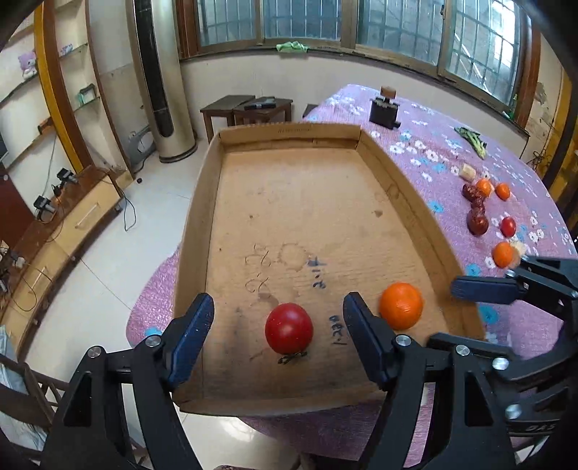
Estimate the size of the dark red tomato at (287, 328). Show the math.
Real span ≈ 2.8 cm
Endpoints: (264, 328), (313, 328)
Apparent span = 313 - 264 = 49 px
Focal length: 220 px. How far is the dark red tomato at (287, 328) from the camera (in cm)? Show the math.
Distance = focal length · real span / apparent span = 220 · 2.8 / 49 = 12.6 cm
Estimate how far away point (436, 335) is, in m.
0.095
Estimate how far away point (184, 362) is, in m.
0.071
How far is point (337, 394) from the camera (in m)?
0.109
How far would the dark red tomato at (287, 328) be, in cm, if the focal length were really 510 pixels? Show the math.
Distance = focal length · real span / apparent span = 510 · 2.8 / 49 = 29.1 cm
